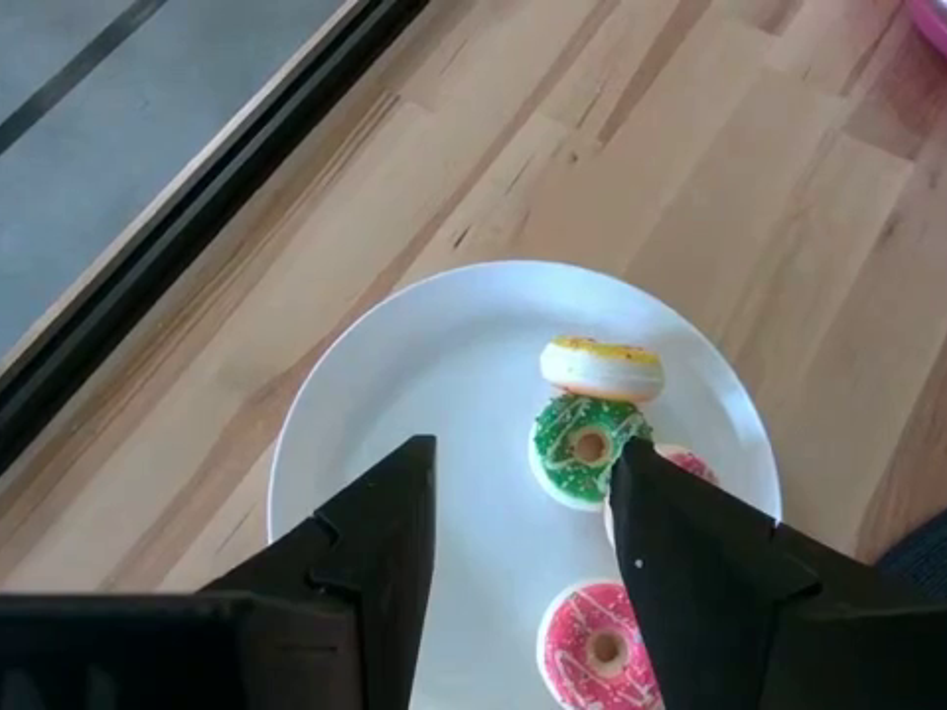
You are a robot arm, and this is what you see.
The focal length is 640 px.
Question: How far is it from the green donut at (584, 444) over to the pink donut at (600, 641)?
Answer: 0.076 meters

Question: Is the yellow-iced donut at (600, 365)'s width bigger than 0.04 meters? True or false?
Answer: false

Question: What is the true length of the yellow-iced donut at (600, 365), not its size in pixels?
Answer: 0.052 meters

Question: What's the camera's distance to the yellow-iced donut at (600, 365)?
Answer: 0.259 meters

